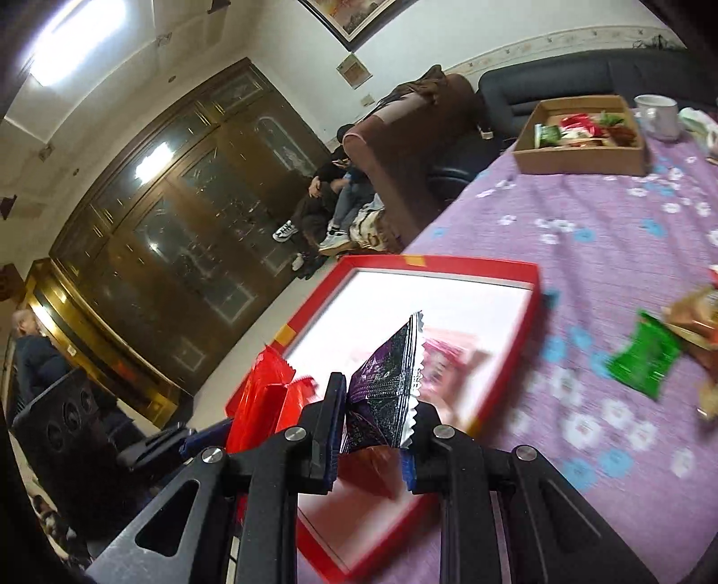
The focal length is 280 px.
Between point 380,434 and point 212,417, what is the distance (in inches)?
105.11

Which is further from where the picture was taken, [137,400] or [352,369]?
[137,400]

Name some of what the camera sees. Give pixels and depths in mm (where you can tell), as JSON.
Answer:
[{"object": "green packet", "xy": [642, 360]}, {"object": "dark purple snack packet", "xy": [391, 387], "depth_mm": 91}, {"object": "purple flowered cloth", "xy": [584, 225], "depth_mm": 207}, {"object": "white cup", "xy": [658, 115]}]

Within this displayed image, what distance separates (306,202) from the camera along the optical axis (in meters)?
2.068

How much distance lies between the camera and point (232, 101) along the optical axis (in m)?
2.203

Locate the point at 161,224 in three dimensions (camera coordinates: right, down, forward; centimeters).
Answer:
(-213.6, -88.6, 220.5)

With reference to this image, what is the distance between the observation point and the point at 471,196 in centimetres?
35.2

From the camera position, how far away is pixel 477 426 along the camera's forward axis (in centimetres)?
14.8

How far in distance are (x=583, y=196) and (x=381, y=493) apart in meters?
0.362

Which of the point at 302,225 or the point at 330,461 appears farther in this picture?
the point at 302,225

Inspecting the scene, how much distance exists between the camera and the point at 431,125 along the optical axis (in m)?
1.192

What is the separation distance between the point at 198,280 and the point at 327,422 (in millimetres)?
3066

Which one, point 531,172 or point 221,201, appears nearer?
point 531,172

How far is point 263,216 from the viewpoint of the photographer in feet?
9.138

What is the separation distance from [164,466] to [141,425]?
130.17 inches

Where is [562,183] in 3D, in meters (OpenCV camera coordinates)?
(0.253, -0.162, 0.260)

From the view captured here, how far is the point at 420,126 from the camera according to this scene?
3.838 feet

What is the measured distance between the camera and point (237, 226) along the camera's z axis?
2.657 metres
